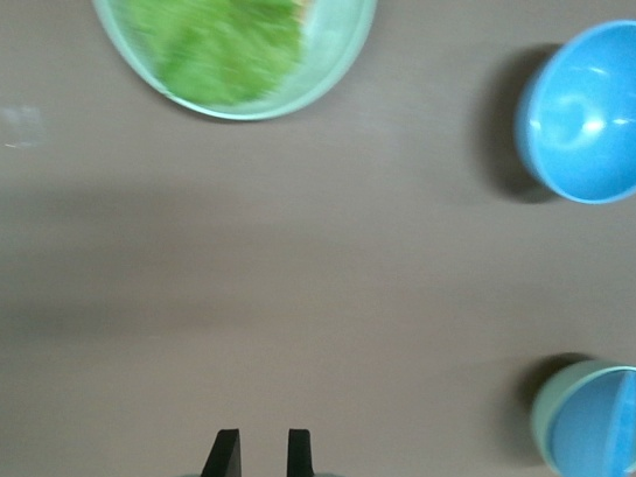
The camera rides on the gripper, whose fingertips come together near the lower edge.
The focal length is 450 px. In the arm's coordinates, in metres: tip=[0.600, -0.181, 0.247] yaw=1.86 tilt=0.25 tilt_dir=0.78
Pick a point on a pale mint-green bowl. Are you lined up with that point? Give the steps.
Pale mint-green bowl: at (337, 23)
Where the gripper would land: (246, 269)
Offset right in the image ≈ 0.079 m
Offset up in the image ≈ 0.195 m
Image right, in the arm's axes = (cos(yaw), sin(yaw)) = (cos(1.86), sin(1.86)) = (-0.285, 0.958)
Image up, in the arm's axes = (-sin(yaw), cos(yaw)) = (-0.958, -0.285)
Move = offset right * image right + offset up * image up = 0.079 * (-0.285, 0.958) + 0.195 * (-0.958, -0.285) = (-0.209, 0.020) m
Target = tip + move = (0.600, -0.181) + (-0.209, 0.020) = (0.391, -0.161) m
Length of the move = sqrt((-0.209)^2 + 0.020^2) = 0.210 m
Lined up (within 0.02 m)? 0.210 >= 0.02, so no
